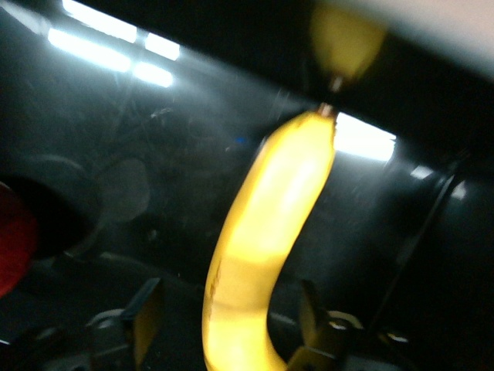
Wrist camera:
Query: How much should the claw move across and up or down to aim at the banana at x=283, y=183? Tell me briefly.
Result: Roughly 0.026 m to the right and 0.067 m up.
